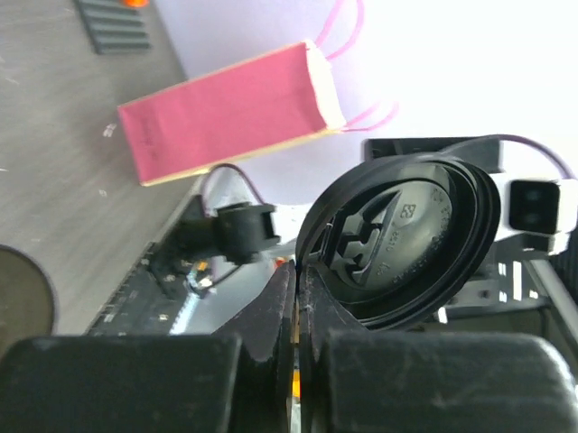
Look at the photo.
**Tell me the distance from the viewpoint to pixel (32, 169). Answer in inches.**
Approx. 15.4 inches

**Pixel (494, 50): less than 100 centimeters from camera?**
Yes

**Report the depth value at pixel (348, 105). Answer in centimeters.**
Approx. 77.1 centimeters

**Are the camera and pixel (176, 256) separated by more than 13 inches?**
Yes

